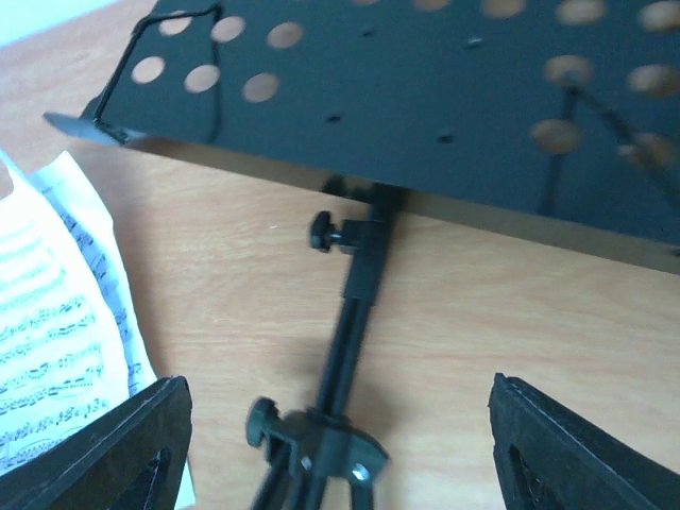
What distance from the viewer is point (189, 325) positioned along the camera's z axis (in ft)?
1.046

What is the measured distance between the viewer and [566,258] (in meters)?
0.233

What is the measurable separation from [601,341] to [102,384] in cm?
35.2

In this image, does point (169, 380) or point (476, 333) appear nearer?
point (169, 380)

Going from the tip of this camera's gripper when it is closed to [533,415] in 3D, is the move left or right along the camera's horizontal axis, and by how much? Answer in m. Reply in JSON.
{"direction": "right", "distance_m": 0.034}

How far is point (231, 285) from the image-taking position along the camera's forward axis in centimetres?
31.4

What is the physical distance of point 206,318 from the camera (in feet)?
1.032

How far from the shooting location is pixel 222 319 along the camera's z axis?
0.309 metres

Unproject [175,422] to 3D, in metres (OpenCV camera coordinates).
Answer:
(-0.034, 0.036, 0.087)

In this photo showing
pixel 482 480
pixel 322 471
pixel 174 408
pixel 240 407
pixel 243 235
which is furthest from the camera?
pixel 243 235

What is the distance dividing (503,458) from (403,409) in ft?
0.541

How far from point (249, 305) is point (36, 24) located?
50.4cm

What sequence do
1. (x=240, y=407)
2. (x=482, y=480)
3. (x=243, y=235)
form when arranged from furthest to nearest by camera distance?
(x=243, y=235)
(x=240, y=407)
(x=482, y=480)

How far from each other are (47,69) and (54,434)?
0.420 metres

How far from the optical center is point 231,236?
326 millimetres

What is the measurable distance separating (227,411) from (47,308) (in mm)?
213

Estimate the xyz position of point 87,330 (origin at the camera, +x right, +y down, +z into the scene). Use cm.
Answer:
(-21.2, 6.7, 35.1)

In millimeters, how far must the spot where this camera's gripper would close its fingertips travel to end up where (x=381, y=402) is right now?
167

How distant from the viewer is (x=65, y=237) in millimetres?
335

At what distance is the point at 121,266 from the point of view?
1.084 feet

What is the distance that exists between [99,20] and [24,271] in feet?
1.001

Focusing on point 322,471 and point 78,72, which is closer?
point 322,471

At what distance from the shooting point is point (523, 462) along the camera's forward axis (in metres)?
0.080

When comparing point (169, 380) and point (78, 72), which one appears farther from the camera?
point (78, 72)

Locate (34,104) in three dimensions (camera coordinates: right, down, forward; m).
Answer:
(-0.358, -0.174, 0.488)

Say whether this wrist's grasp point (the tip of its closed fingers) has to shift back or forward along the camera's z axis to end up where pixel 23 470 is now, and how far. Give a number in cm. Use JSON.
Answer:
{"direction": "back", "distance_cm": 3.9}

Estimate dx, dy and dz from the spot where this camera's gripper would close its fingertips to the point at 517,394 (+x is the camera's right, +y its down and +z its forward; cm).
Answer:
(3.5, -0.6, -1.5)
